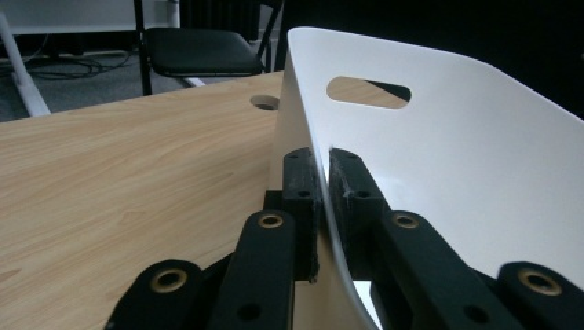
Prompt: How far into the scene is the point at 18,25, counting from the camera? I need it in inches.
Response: Approx. 51.1 inches

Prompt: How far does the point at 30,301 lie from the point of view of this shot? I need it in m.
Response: Approx. 0.184 meters

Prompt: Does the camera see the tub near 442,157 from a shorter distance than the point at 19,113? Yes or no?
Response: Yes

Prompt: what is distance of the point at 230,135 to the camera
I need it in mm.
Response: Approx. 363 millimeters

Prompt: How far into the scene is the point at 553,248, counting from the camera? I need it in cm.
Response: Approx. 19.9 centimeters

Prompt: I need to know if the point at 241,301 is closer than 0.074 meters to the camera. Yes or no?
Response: Yes

